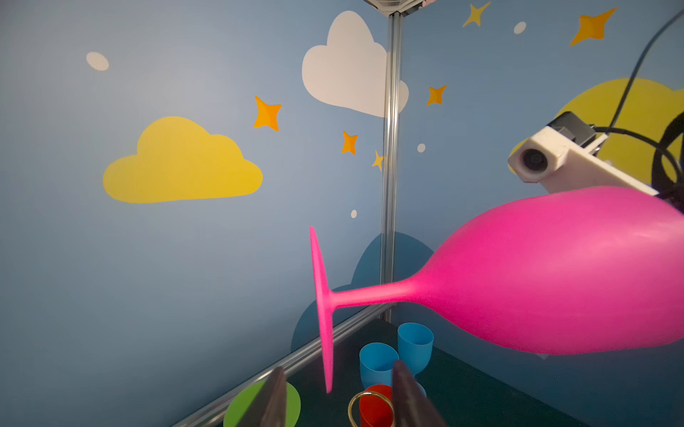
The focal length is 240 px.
Is pixel (467, 200) in excess of 35 centimeters from the lens? True or false?
True.

How far off is pixel (229, 346) from whoever took this picture?
54.1 centimeters from the camera.

How far is pixel (433, 99) away from pixel (529, 395)?
The distance is about 81.4 centimeters.

Let me know the depth of pixel (139, 131).
37.0 centimeters from the camera.

Please report the distance between the lens and pixel (529, 395).
Close to 66.0 centimeters.

Estimate the real-world distance between pixel (467, 200) and pixel (139, 131).
About 74.0 centimeters, straight-line.

Which is further into the scene, pixel (554, 35) or pixel (433, 99)?
Pixel (433, 99) sits farther back.

How far is pixel (229, 346) from pixel (325, 123)?
Around 54.6 centimeters.

